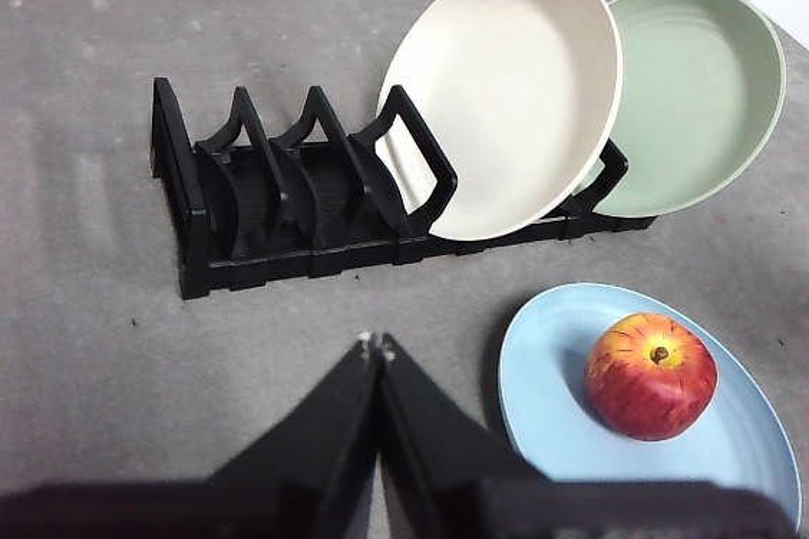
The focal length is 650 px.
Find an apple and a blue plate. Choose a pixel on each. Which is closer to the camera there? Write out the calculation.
Apple: at (650, 370), depth ≈ 38.2 cm
Blue plate: at (736, 445), depth ≈ 42.9 cm
Compare the depths: 38.2 < 42.9
Answer: apple
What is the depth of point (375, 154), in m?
0.51
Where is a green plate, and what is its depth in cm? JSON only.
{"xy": [705, 76], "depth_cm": 52.3}
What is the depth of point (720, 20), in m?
0.52
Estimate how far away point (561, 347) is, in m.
0.45
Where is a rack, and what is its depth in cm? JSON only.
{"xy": [271, 208], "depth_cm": 39.2}
